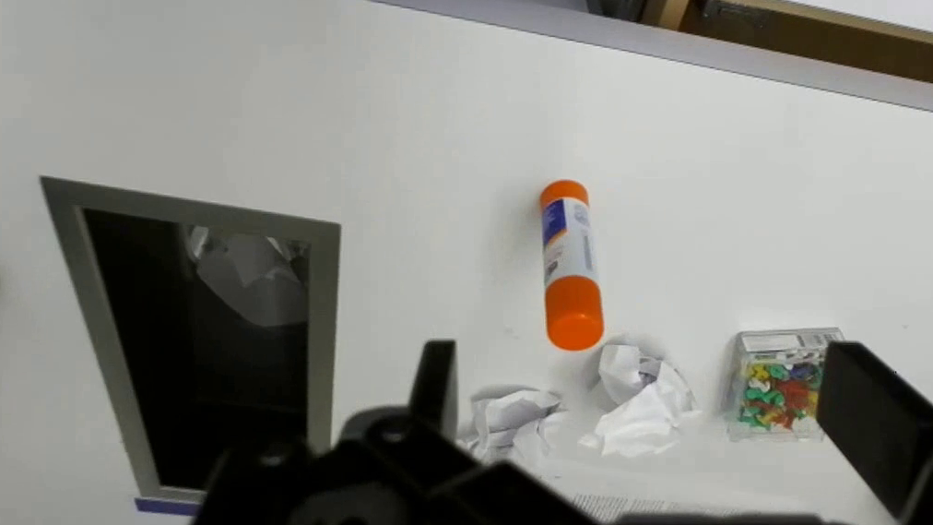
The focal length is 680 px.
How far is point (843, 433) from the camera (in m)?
0.149
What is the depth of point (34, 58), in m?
0.331
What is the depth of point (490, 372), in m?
0.493
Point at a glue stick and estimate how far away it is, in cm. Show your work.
Position in the image: (571, 263)
Endpoints: (544, 267), (595, 263)
Size in pixels = √((595 − 544)² + (267 − 263)²) = 51 px
Actual size ≈ 2.5 cm
Distance from the camera = focal length × actual size / size in pixels = 680 × 2.5 / 51 = 33.3 cm
